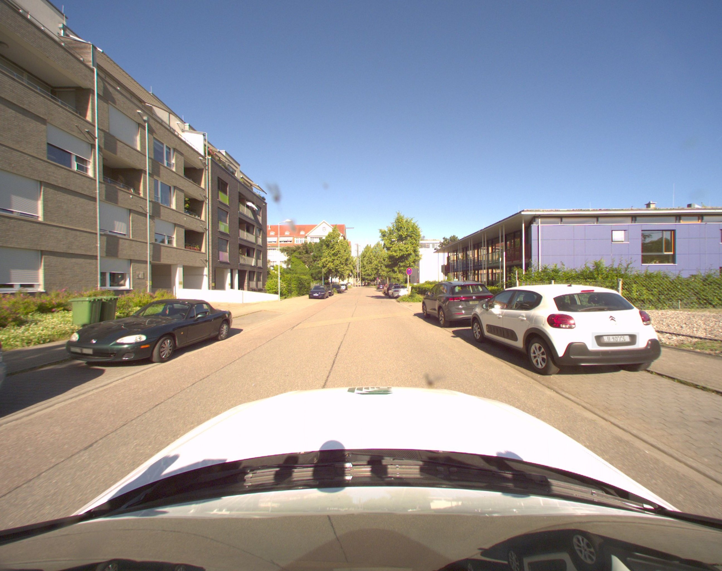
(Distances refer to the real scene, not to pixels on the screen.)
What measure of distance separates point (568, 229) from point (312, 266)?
140 feet

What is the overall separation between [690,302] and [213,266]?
3194 cm

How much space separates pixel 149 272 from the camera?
1809 cm

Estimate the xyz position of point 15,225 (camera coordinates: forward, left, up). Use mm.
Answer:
(11223, 14580, 2381)

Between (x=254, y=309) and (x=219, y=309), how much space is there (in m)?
8.91

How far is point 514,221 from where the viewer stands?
23852 mm

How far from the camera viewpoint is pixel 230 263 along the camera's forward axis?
2829cm

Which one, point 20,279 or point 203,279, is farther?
point 203,279

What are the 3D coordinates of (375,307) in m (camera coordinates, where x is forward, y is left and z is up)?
(17.76, -0.64, -1.55)

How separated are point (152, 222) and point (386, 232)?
57.5ft

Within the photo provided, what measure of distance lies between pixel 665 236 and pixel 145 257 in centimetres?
3927

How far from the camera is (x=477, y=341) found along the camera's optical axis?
719 cm

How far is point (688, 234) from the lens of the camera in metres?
21.8

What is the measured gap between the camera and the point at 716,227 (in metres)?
21.8

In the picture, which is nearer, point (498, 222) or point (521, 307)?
point (521, 307)

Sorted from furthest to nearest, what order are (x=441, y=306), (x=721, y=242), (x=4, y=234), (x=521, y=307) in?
(x=721, y=242) > (x=4, y=234) > (x=441, y=306) > (x=521, y=307)

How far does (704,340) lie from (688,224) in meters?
25.0

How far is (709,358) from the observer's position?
16.1ft

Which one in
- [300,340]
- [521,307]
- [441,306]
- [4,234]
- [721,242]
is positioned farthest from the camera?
[721,242]

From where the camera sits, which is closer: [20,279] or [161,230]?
[20,279]

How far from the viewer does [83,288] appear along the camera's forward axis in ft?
45.9

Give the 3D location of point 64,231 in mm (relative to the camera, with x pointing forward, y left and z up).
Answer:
(13130, 14644, 2523)

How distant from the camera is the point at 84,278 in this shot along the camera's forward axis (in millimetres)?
14038
